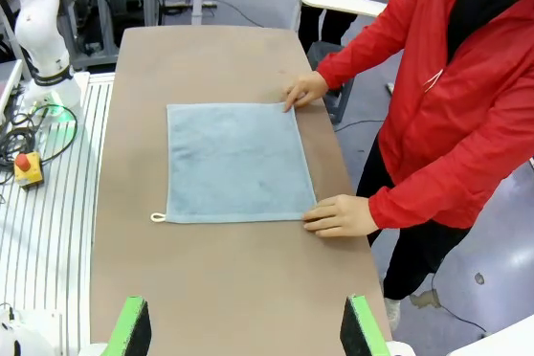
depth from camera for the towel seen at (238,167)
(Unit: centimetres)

Around 79.9 cm.

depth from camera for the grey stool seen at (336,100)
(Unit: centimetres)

Around 218.2 cm.

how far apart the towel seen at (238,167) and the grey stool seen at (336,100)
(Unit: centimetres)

I'd say 167.8 cm.

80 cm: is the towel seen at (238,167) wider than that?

no

